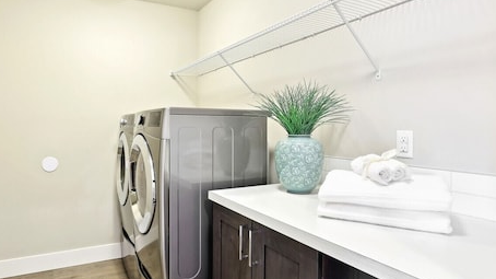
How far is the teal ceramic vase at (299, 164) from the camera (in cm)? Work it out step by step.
Edges: (299, 135), (299, 193)
Real size ~ 26.9 cm
Size in pixels = 193 - 135 = 58 px
Focal length ~ 320 px
Depth = focal length * real size / size in pixels = 320 * 26.9 / 58 = 148.4 cm
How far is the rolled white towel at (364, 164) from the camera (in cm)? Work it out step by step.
Edges: (353, 171), (374, 153)
Real size ~ 10.1 cm
Size in pixels = sqrt((374 - 353)**2 + (171 - 153)**2) = 28 px
Depth = focal length * real size / size in pixels = 320 * 10.1 / 28 = 115.4 cm
